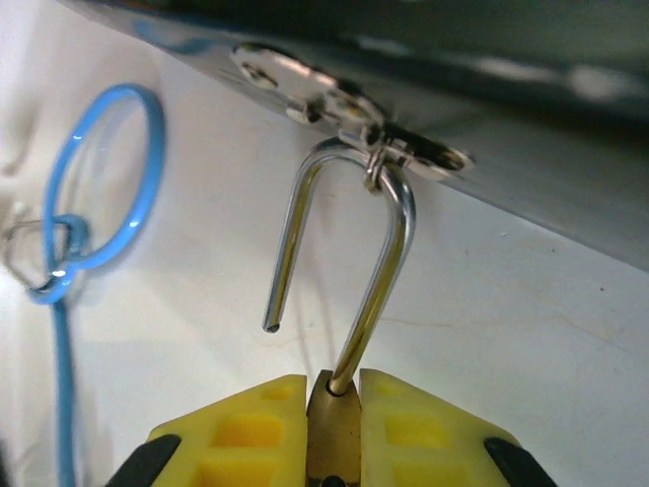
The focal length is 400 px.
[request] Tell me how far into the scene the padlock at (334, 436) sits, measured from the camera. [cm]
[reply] It's 7.8 cm away.
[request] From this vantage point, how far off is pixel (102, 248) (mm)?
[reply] The depth is 233 mm.
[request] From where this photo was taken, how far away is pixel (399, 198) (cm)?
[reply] 7.2 cm.
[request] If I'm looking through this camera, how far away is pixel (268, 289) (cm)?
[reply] Estimated at 15.4 cm.
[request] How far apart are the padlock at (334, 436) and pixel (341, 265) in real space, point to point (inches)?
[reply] Best guess: 2.5 in.
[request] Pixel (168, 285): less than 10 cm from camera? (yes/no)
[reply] No.
